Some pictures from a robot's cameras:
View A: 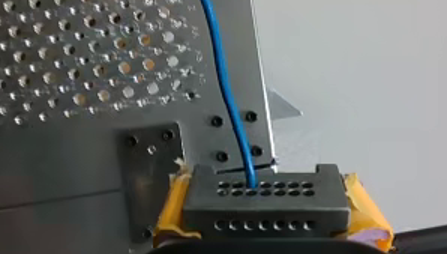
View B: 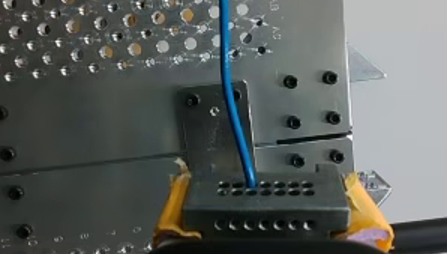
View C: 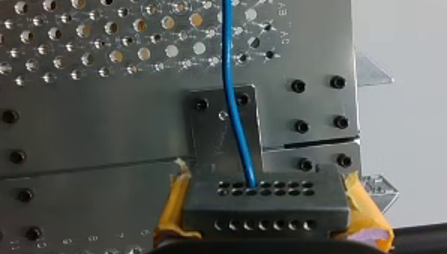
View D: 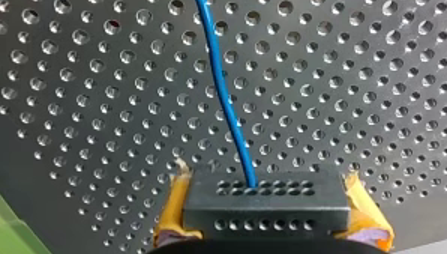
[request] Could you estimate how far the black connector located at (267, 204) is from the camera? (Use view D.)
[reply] 110 millimeters
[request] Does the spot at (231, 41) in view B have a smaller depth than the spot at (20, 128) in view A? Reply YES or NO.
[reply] YES
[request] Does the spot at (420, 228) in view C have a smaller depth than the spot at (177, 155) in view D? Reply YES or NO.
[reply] NO
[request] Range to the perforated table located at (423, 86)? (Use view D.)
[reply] 300 millimeters
